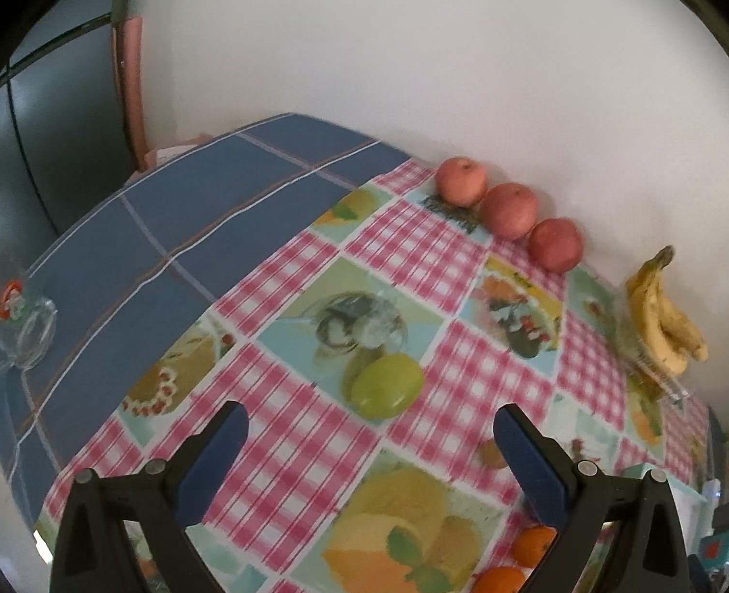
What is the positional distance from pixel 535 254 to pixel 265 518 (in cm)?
38.0

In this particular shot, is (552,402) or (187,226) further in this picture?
(187,226)

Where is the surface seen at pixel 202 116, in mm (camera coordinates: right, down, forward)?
(-452, -513, 629)

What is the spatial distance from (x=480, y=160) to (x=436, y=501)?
1.380ft

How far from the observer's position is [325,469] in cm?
16.2

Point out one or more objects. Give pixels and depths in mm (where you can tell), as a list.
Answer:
- green fruit (388, 386): 173 mm
- clear glass mug (24, 332)

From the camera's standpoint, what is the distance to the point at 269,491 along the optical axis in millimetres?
146

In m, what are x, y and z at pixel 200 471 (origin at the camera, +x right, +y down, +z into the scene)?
(-0.047, 0.048, 0.064)

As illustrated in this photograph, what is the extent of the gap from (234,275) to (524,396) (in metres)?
0.269

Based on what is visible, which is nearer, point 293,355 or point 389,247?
point 293,355

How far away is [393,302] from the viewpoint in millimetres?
248

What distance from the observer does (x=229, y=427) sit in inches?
3.35

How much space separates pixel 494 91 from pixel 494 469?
1.429ft

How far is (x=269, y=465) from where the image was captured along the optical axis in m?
0.156

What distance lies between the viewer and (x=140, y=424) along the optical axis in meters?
0.148

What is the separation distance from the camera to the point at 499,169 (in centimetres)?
37.0

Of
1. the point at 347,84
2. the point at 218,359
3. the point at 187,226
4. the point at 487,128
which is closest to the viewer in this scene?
the point at 218,359

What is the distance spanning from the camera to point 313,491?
15.1cm
